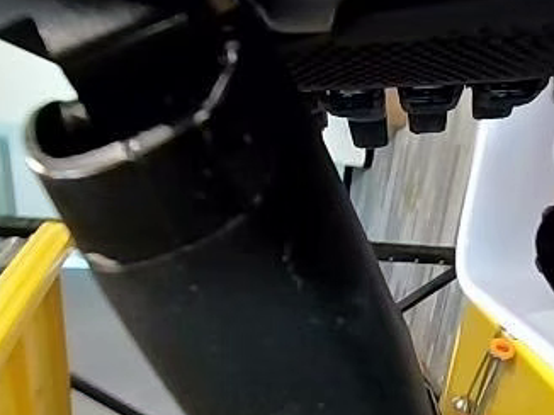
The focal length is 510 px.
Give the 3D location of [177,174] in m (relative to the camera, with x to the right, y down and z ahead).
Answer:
(-0.010, -0.003, 0.059)

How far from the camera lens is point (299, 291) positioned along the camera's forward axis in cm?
6.8

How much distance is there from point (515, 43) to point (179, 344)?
5.8cm

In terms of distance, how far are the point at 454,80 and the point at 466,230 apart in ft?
1.659

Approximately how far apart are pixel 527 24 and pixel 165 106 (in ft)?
0.139

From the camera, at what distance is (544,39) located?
62mm

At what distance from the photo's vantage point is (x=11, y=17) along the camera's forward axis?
0.180ft

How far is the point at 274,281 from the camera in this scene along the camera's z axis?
67 mm

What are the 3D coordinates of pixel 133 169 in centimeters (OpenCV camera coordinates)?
(-1.4, -0.4, 5.7)

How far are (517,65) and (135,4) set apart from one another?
4.8 centimetres

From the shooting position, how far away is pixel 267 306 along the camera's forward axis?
6.8 cm

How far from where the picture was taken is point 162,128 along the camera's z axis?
57 millimetres

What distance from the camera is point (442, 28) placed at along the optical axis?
6.0 centimetres

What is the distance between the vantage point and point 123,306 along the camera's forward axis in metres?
0.067

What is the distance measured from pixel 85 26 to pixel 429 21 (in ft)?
0.115

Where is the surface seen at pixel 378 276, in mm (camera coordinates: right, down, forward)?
(16, 11, 78)

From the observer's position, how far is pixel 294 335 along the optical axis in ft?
0.229
